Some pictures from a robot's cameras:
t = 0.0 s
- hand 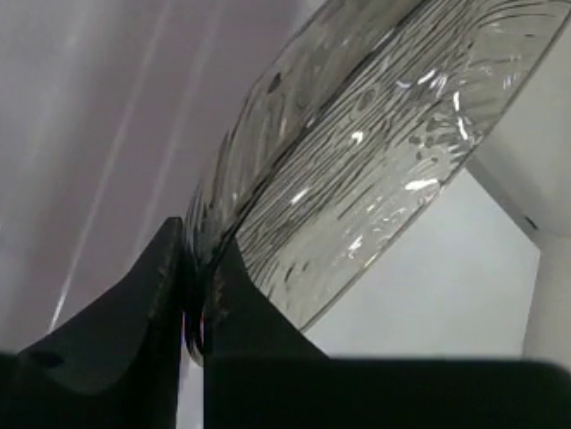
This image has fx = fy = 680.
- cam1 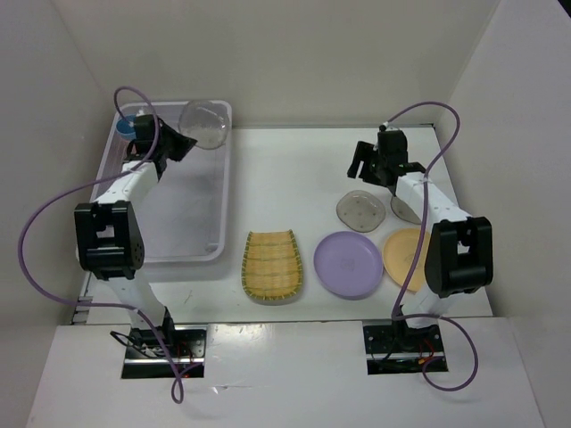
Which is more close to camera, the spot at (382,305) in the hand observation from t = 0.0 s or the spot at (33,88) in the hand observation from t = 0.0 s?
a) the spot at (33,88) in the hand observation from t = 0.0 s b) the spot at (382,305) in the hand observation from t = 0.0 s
a) the spot at (33,88) in the hand observation from t = 0.0 s
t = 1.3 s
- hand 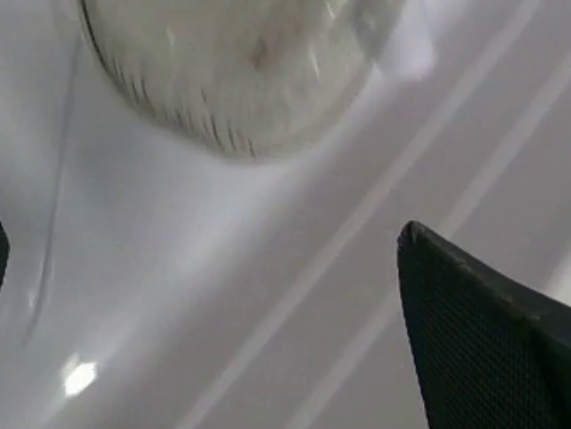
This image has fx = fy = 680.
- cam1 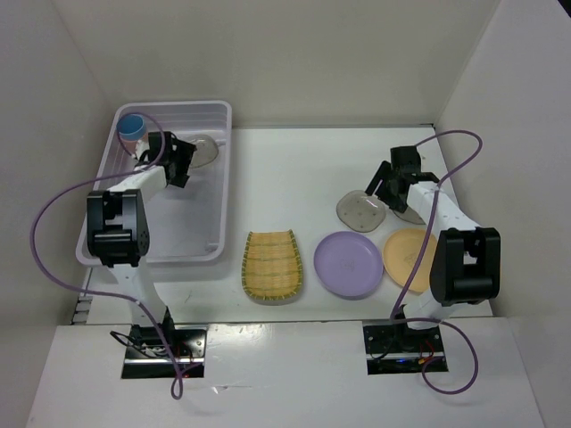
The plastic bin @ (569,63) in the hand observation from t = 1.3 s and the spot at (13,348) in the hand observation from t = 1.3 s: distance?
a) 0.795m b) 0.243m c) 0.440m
b) 0.243m
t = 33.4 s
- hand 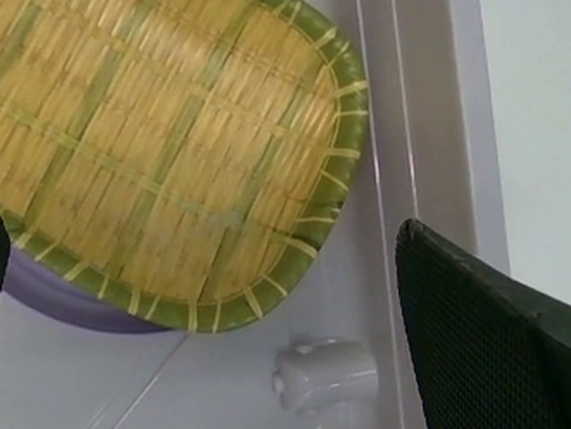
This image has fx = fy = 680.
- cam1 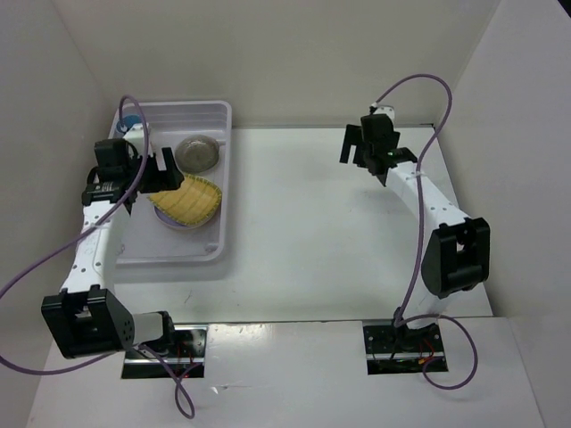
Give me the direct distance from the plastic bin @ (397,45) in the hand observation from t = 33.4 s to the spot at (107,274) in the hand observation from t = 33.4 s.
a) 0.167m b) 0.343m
a) 0.167m
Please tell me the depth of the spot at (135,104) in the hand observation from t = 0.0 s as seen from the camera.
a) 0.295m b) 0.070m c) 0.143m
a) 0.295m
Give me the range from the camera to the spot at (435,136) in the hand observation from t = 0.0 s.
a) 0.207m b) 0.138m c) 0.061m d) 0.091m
a) 0.207m
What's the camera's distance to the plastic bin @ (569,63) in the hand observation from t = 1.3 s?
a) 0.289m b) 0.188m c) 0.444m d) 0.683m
a) 0.289m
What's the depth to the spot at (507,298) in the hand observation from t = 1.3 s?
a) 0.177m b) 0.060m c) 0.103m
c) 0.103m
